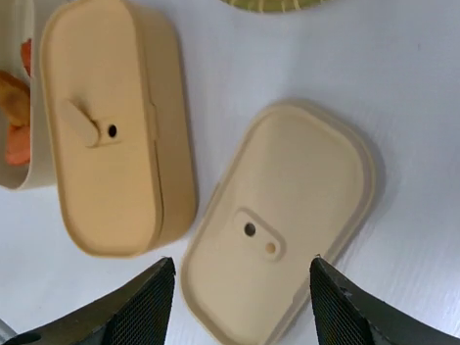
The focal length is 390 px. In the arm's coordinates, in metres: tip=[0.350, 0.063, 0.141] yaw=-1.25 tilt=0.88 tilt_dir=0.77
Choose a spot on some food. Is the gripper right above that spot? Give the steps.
Food: pixel (11, 90)
Spot straight below the gripper: (324, 227)
Offset right in the picture ≈ -0.307 m
Offset up in the picture ≈ 0.110 m
Picture right, in the arm's axes = (cos(yaw), sin(yaw)) = (cos(-1.25), sin(-1.25)) = (0.315, -0.949)
Picture up, in the arm's axes = (-sin(yaw), cos(yaw)) = (0.949, 0.315)
Move = offset right × picture right + offset up × picture up = -0.307 × (0.315, -0.949) + 0.110 × (0.949, 0.315) = (0.008, 0.326) m
Target = tip + move = (0.350, 0.063) + (0.008, 0.326) = (0.358, 0.389) m
Length of the move = √(0.008² + 0.326²) = 0.326 m
Lined up (within 0.02 m)? 0.326 ≥ 0.02, so no
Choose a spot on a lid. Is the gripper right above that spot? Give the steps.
Lid: pixel (100, 110)
Spot straight below the gripper: (324, 227)
Offset right in the picture ≈ -0.157 m
Offset up in the picture ≈ 0.079 m
Picture right, in the arm's axes = (cos(yaw), sin(yaw)) = (cos(-1.25), sin(-1.25)) = (0.315, -0.949)
Picture up, in the arm's axes = (-sin(yaw), cos(yaw)) = (0.949, 0.315)
Move = offset right × picture right + offset up × picture up = -0.157 × (0.315, -0.949) + 0.079 × (0.949, 0.315) = (0.026, 0.174) m
Target = tip + move = (0.350, 0.063) + (0.026, 0.174) = (0.376, 0.237) m
Length of the move = √(0.026² + 0.174²) = 0.176 m
Lined up (within 0.02 m)? 0.176 ≥ 0.02, so no
